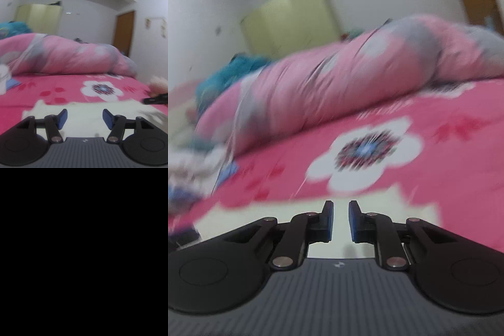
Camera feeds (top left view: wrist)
Operator: Which sits closer to the camera, pixel [62, 53] or the white garment located at [84, 116], in this frame? Tell me briefly.
Robot: It looks like the white garment located at [84, 116] is nearer.
Operator: Pixel [79, 36] is how far from the camera? Tell me briefly.
Robot: Maybe 228.8 centimeters.
Operator: Say which is more distant from the camera: pixel [24, 103] or pixel [87, 35]. Tell me briefly.
Robot: Probably pixel [87, 35].
Operator: Which one is closer up, pixel [32, 106] or pixel [139, 94]? Tell me briefly.
Robot: Closer: pixel [32, 106]
Operator: What depth would a depth sensor at the camera report for pixel [144, 78]? Tell me briefly.
Robot: 157.2 centimeters or so.
